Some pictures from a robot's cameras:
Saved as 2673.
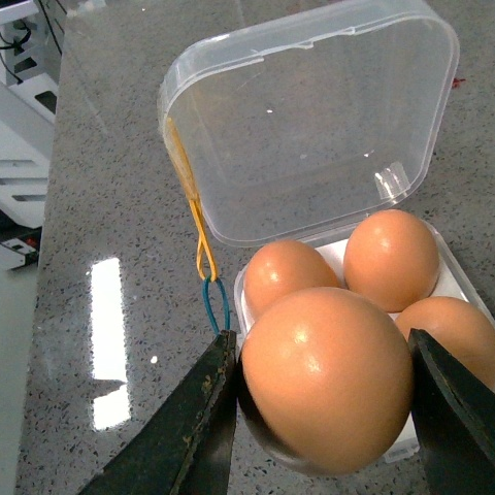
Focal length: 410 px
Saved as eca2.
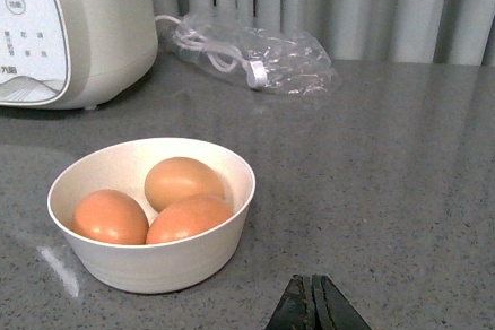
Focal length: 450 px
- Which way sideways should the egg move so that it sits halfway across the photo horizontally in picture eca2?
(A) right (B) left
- (A)
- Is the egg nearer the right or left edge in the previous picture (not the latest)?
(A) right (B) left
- (A)
